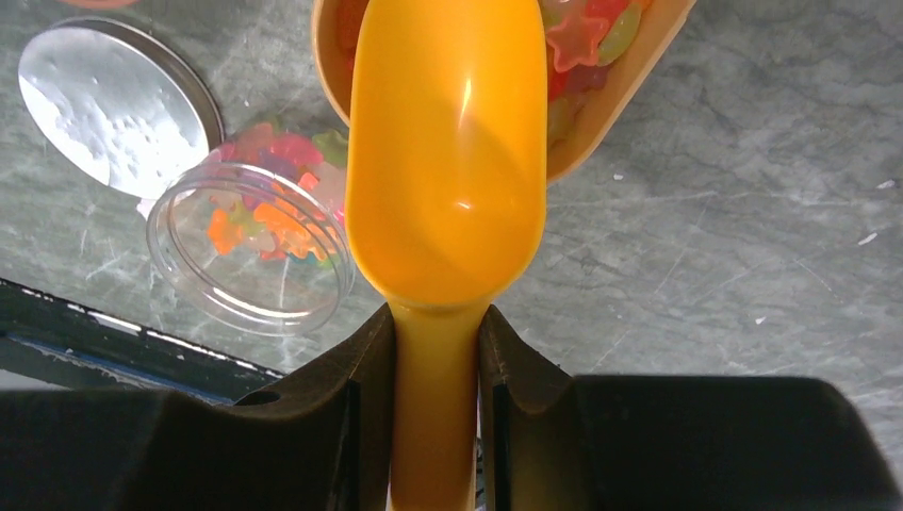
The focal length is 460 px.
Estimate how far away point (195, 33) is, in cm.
19.1
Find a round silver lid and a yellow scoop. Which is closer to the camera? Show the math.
Round silver lid: pixel (120, 105), depth ≈ 20.5 cm
Yellow scoop: pixel (446, 151), depth ≈ 12.1 cm
Depths: 12.1 < 20.5
Closer to the camera: yellow scoop
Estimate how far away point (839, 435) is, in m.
0.03
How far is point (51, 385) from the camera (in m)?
0.38
